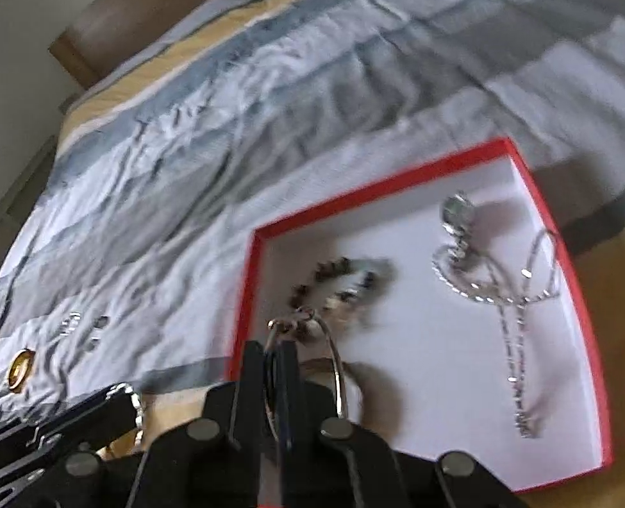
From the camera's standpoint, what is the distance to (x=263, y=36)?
2.918 feet

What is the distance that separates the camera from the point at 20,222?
1561 millimetres

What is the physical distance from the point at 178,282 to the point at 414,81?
0.327 metres

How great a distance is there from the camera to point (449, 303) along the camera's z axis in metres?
0.227

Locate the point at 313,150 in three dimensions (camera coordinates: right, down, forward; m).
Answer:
(0.002, -0.108, 0.401)

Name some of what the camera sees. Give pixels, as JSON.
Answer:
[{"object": "hoop", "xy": [335, 355]}]

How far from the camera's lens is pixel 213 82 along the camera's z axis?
83.4 cm

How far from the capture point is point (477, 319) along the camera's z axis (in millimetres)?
212

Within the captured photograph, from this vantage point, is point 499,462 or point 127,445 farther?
point 127,445

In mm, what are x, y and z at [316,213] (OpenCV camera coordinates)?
(3, -30, 290)

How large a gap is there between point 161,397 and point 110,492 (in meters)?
0.258

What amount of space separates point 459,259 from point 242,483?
0.203 metres

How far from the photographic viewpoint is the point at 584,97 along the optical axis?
0.244 m

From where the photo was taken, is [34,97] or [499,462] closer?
[499,462]

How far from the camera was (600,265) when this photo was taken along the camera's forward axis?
0.181 meters

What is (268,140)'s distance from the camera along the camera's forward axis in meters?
0.473

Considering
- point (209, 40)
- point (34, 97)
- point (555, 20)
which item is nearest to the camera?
point (555, 20)

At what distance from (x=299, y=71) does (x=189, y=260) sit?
0.369m
